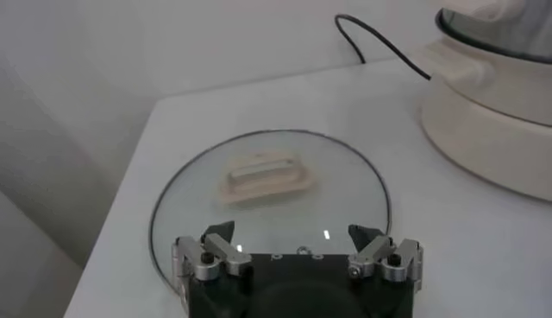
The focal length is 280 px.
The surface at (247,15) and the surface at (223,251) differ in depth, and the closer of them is the surface at (223,251).
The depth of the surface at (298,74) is 60.9 centimetres.
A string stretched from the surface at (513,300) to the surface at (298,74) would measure 50.3 centimetres.
